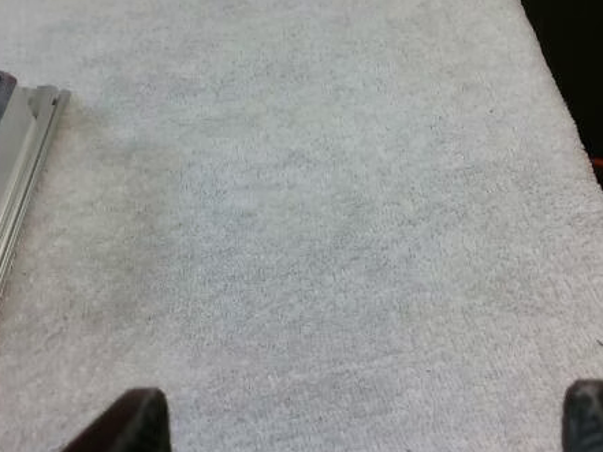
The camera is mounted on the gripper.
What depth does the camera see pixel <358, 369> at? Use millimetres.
388 millimetres.
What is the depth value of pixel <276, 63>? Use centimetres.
56.8 centimetres.
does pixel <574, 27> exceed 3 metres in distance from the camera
No.
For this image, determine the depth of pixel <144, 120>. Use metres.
0.541 metres.
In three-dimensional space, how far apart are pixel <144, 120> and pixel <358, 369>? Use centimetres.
24.1 centimetres.
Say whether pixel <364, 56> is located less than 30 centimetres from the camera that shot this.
No.
